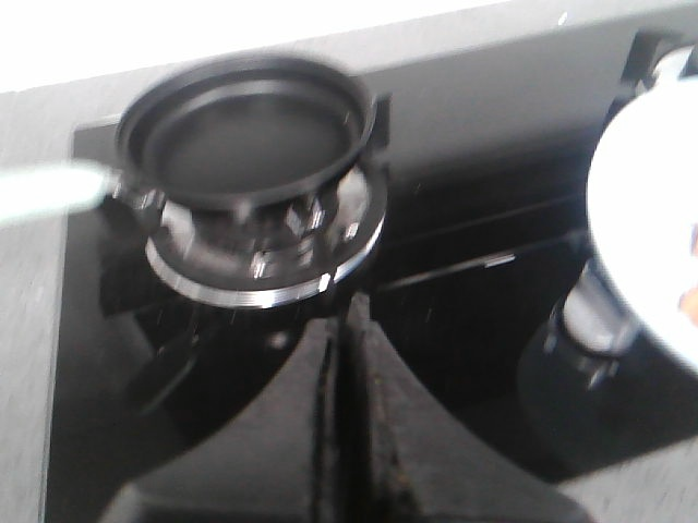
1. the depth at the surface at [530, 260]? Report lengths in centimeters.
about 35.8 centimeters
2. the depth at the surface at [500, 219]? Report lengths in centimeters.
about 38.6 centimeters
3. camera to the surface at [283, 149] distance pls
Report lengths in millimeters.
about 353 millimeters
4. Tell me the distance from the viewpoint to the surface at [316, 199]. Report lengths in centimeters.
about 31.6 centimeters
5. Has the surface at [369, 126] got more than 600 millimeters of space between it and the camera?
no
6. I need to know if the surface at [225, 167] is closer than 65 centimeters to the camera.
yes
